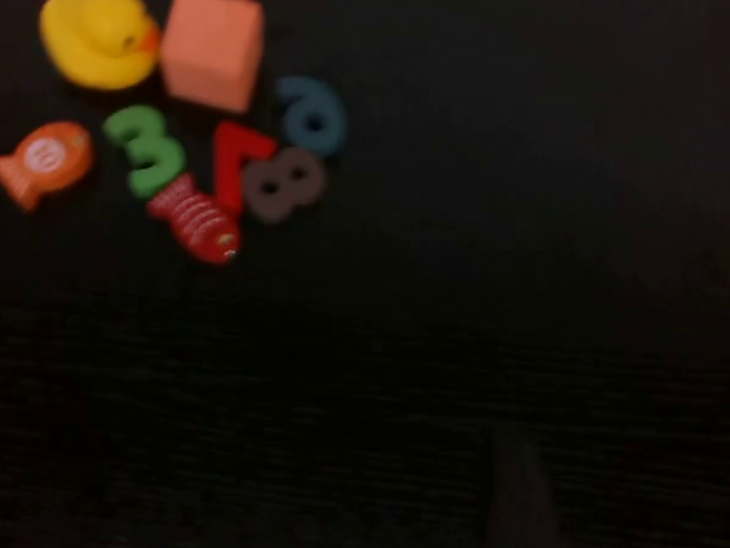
For this image, is the spot at pixel (49, 227) less than 0.6 m away from the camera?
[A] Yes
[B] No
-> A
How far is the spot at pixel (513, 130) located from the spot at pixel (5, 204)?
[A] 0.055 m
[B] 0.111 m
[C] 0.224 m
[D] 0.027 m
-> C
Could you tell me how far apart the spot at pixel (514, 91) and the spot at pixel (682, 536) really are?
[A] 0.439 m
[B] 0.096 m
[C] 0.045 m
[D] 0.205 m
-> D
Distance from the spot at pixel (728, 121) to the spot at pixel (49, 227)?
[A] 0.148 m
[B] 0.070 m
[C] 0.658 m
[D] 0.312 m
-> D
Distance from camera: which is greater, the spot at pixel (682, 536) or the spot at pixel (514, 91)?
[A] the spot at pixel (682, 536)
[B] the spot at pixel (514, 91)
-> B
How far away does the spot at pixel (228, 401) sit from the point where this was shot?
[A] 0.095 m
[B] 0.165 m
[C] 0.288 m
[D] 0.503 m
-> C
Say the depth of the spot at pixel (5, 204).
[A] 0.304 m
[B] 1.241 m
[C] 2.508 m
[D] 0.614 m
-> A
Give me the range from the camera to the spot at pixel (728, 121).
[A] 0.355 m
[B] 0.176 m
-> A
